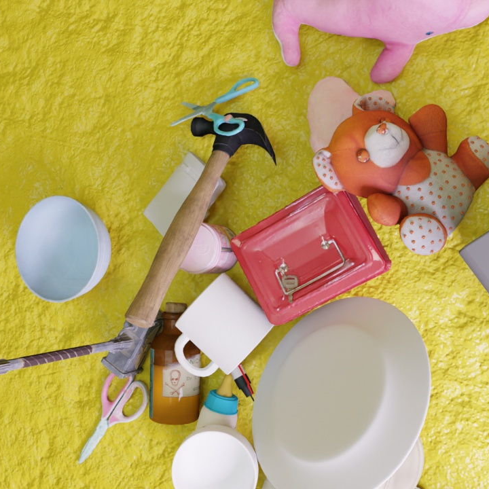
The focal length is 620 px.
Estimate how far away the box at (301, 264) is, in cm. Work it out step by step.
Edges: (247, 280), (368, 219)
True size ~ 16.3 cm
Size in the image = sqrt((368 - 247)**2 + (280 - 219)**2) = 136 px
Depth = focal length * true size / size in the image = 620 * 16.3 / 136 = 74.3 cm
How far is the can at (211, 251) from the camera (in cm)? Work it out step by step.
Edges: (182, 261), (236, 261)
True size ~ 7.1 cm
Size in the image = 236 - 182 = 54 px
Depth = focal length * true size / size in the image = 620 * 7.1 / 54 = 81.5 cm
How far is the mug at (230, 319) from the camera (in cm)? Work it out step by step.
Edges: (250, 298), (184, 368)
True size ~ 12.1 cm
Size in the image = sqrt((250 - 184)**2 + (368 - 298)**2) = 96 px
Depth = focal length * true size / size in the image = 620 * 12.1 / 96 = 78.1 cm
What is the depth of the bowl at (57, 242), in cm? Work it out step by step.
Edges: (60, 195), (60, 302)
True size ~ 15.7 cm
Size in the image = 302 - 195 = 107 px
Depth = focal length * true size / size in the image = 620 * 15.7 / 107 = 91.0 cm
